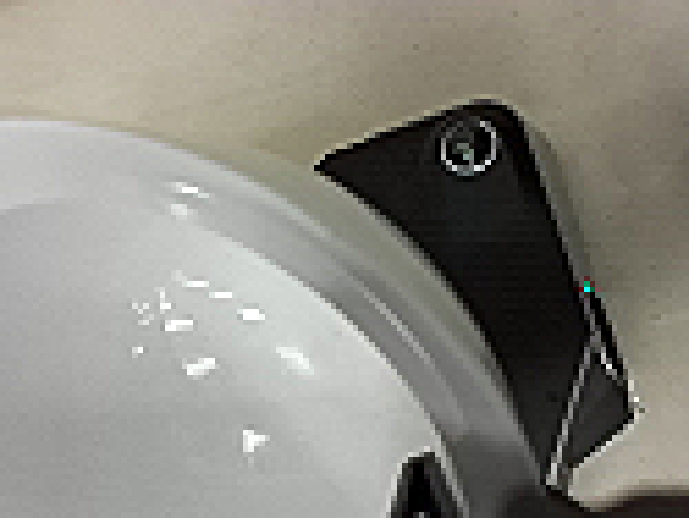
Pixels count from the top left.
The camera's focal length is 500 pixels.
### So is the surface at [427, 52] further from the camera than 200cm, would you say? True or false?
false

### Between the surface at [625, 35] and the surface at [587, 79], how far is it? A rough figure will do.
approx. 9cm

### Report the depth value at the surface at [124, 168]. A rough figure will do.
approx. 16cm

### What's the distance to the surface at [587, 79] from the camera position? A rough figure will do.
approx. 70cm

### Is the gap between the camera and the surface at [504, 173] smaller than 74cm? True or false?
true

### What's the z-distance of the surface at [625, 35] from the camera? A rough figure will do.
approx. 70cm

